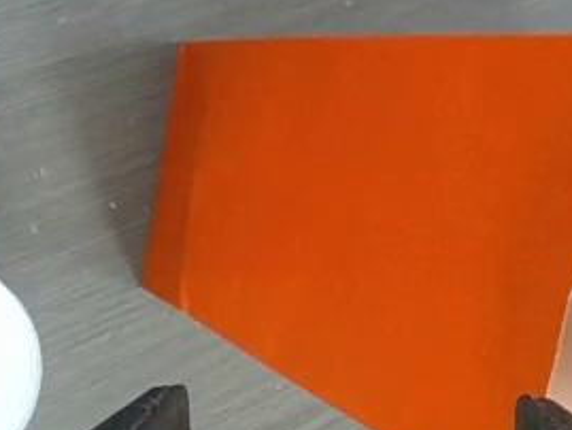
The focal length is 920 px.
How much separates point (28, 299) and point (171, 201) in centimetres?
7.3

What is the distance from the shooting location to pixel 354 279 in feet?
0.877

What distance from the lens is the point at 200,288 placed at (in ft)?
1.186

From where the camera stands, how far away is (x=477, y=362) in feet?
0.709

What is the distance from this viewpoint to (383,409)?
248mm

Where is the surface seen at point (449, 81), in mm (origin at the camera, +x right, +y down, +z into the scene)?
(43, -34, 239)

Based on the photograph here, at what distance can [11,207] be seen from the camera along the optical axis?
0.389m

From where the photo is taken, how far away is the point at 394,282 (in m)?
0.250

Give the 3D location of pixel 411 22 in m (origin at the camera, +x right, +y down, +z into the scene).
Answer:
(0.064, -0.096, 0.469)

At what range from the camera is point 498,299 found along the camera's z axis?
0.698 feet

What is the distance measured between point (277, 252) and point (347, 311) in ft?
0.162

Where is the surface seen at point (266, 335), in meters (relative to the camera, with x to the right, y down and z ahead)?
(-0.006, 0.041, 0.311)

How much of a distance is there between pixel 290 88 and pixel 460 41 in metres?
0.089

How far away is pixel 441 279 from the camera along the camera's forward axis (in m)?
0.233

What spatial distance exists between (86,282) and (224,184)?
9.3 centimetres

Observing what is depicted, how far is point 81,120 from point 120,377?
0.116 meters

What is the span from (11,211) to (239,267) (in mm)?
112

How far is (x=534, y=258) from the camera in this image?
0.669ft
